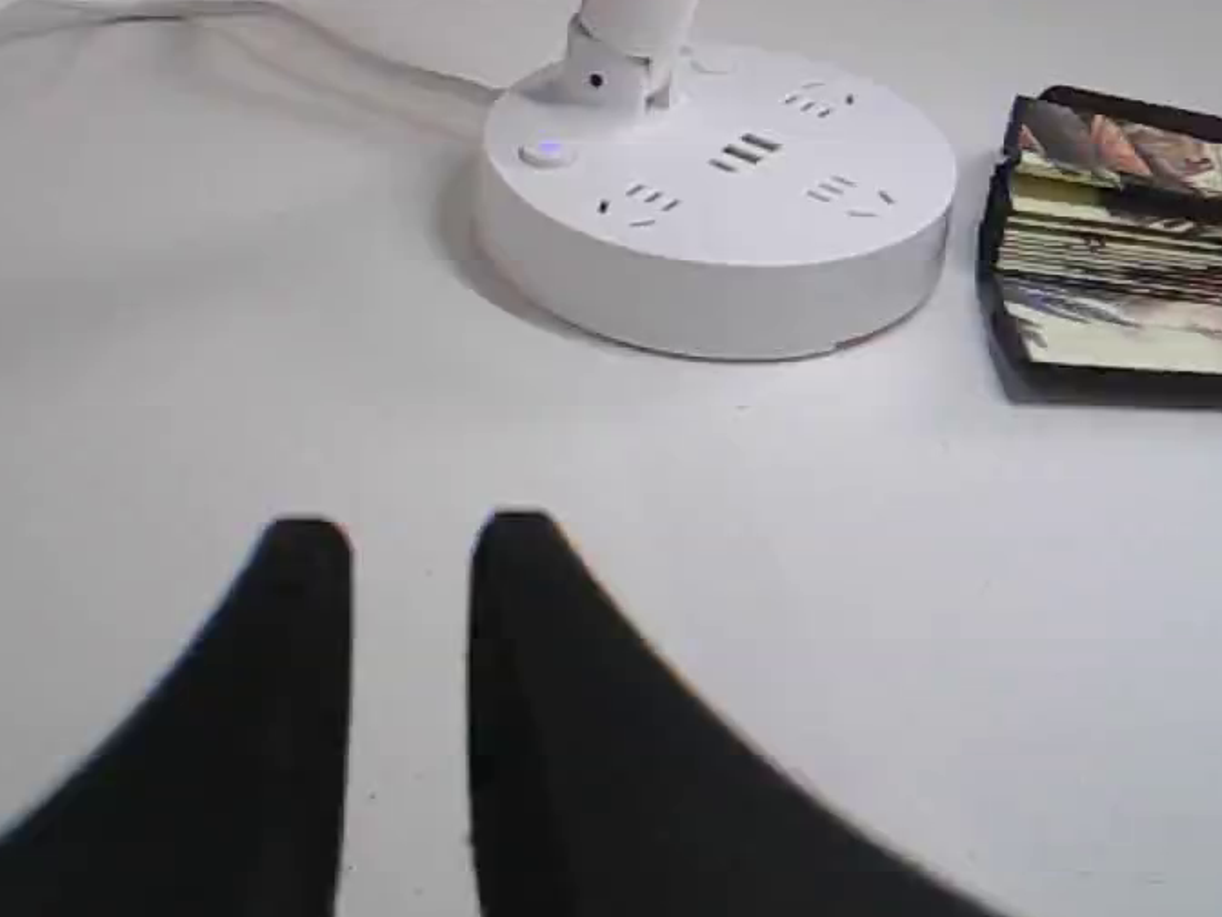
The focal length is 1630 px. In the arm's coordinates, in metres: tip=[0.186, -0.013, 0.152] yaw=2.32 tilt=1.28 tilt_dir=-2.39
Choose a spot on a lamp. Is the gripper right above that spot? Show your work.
Lamp: pixel (717, 195)
Where the gripper would land: below the picture
Error right in the picture: about 0.097 m
Error up in the picture: about 0.304 m
Picture right, in the arm's axes = (cos(yaw), sin(yaw)) = (cos(2.32), sin(2.32)) = (-0.681, 0.732)
Picture up, in the arm's axes = (-sin(yaw), cos(yaw)) = (-0.732, -0.681)
Move = error right * picture right + error up * picture up = 0.097 * (-0.681, 0.732) + 0.304 * (-0.732, -0.681) = (-0.289, -0.136) m
Target = tip + move = (0.186, -0.013) + (-0.289, -0.136) = (-0.103, -0.149) m
Length of the move = sqrt((-0.289)^2 + (-0.136)^2) = 0.319 m
Lined up (within 0.02 m)? 0.319 >= 0.02, so no
